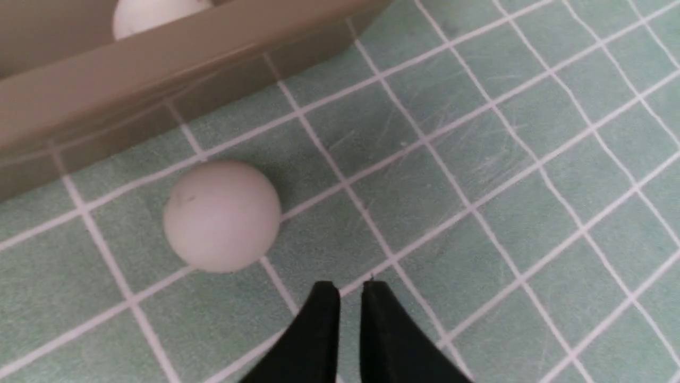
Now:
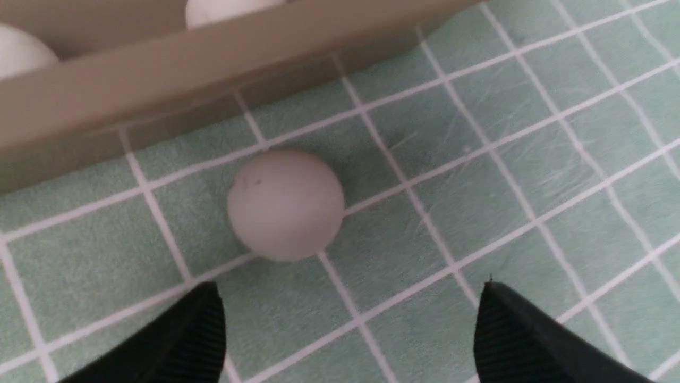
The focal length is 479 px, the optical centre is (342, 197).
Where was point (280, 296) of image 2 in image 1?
[225, 303]
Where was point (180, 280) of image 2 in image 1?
[122, 298]
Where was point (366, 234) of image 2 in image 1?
[307, 236]
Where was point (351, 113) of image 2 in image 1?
[289, 117]
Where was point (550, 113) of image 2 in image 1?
[484, 101]
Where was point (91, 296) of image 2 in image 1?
[35, 320]
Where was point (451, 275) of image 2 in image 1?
[391, 267]
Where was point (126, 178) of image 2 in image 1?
[63, 202]
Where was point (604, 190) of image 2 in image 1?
[536, 172]
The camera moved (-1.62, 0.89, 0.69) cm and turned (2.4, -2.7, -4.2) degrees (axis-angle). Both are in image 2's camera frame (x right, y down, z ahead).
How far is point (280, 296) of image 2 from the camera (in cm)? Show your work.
Match in image 1: (225, 303)
Lens distortion: small
Without the rotation = (225, 303) rotated by (-2.4, 2.7, 4.2) degrees = (239, 315)
Shift in x = 239 - 280 = -41 px
Pixels from centre = 239 - 342 = -103 px
Depth = (focal length * move right - pixels from centre * move ahead) / shift = (479 * (-1.62) - (-103) * 0.69) / (-41) = (-775.98 - (-71.07)) / (-41) = -704.91 / (-41) = 17.2 cm
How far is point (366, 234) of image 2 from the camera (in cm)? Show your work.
Match in image 1: (307, 236)
Lens distortion: small
Without the rotation = (307, 236) rotated by (-2.4, 2.7, 4.2) degrees = (326, 254)
Shift in x = 326 - 366 = -40 px
Pixels from centre = 326 - 342 = -16 px
Depth = (focal length * move right - pixels from centre * move ahead) / shift = (479 * (-1.62) - (-16) * 0.69) / (-40) = (-775.98 - (-11.04)) / (-40) = -764.94 / (-40) = 19.1 cm
